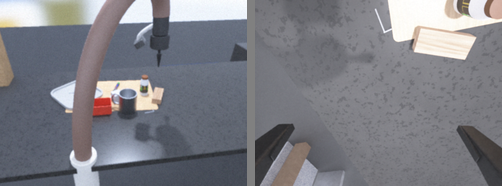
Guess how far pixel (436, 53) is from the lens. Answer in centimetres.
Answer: 28.6 cm
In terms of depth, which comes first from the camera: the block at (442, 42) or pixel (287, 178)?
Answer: the block at (442, 42)
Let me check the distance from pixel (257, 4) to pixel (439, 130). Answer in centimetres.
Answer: 54.1 cm
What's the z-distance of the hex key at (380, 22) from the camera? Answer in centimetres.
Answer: 28.1 cm
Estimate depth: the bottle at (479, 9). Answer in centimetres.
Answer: 19.4 cm
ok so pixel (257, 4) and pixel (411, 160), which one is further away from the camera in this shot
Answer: pixel (411, 160)
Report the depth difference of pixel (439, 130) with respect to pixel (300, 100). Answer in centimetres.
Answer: -107.2 cm
